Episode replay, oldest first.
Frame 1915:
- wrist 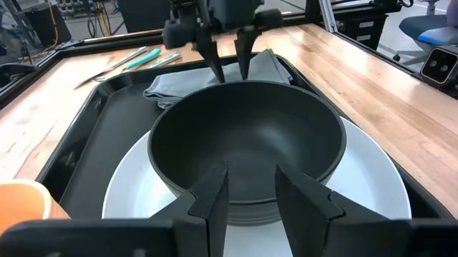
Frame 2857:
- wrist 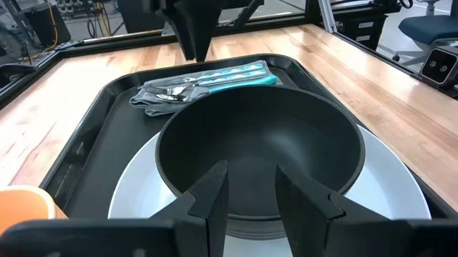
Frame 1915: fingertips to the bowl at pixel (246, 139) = 14.0 centimeters
